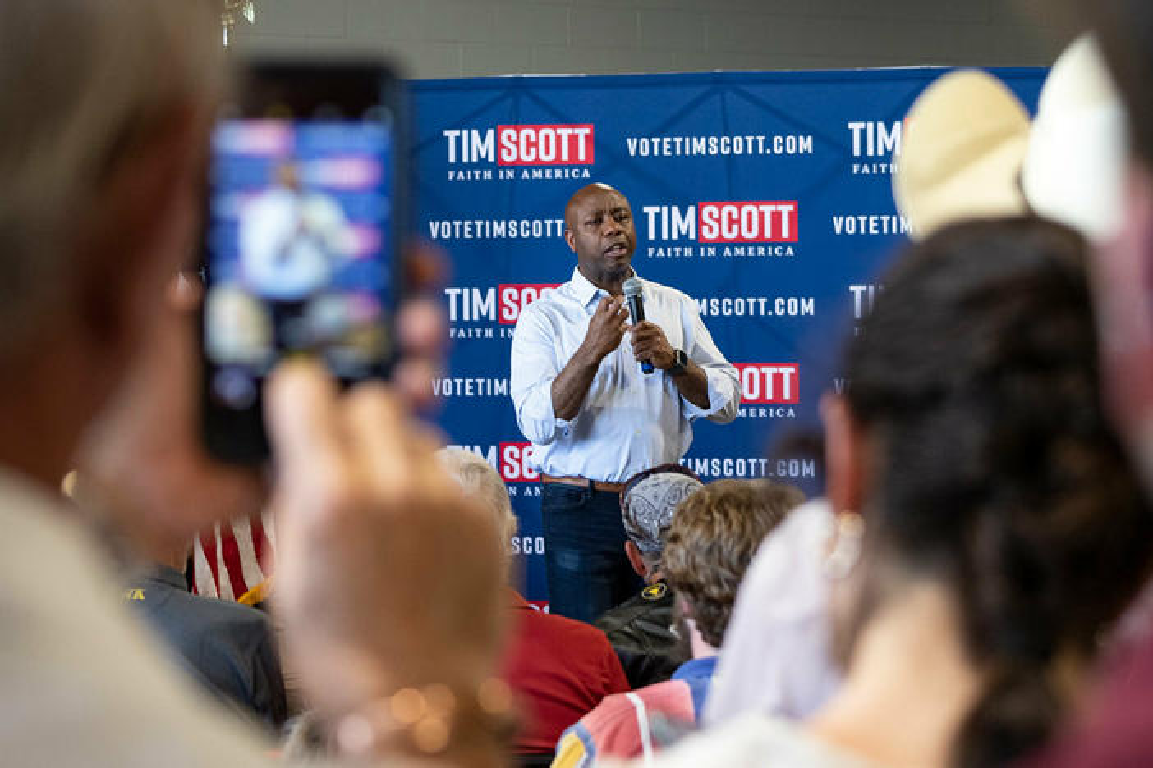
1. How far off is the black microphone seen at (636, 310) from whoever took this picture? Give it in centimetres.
~482.2 centimetres
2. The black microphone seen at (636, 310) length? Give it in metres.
~0.240 metres
